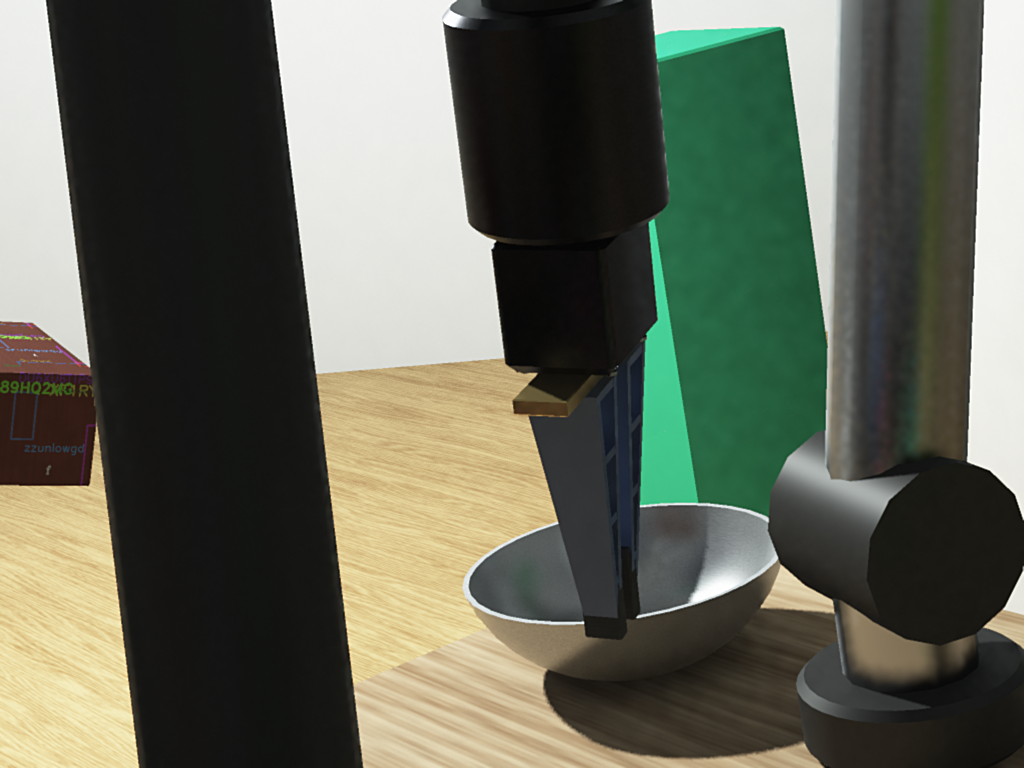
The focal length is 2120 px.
Distance of the point at (625,587) from the lens? About 80.6 centimetres
What distance separates the bowl seen at (668,578) from the camera? About 117.8 centimetres
Need to know if the point at (944,131) is further from the camera than the point at (493,533). No
Quick one: the point at (563,349) or the point at (302,233), which is farther out from the camera? The point at (302,233)
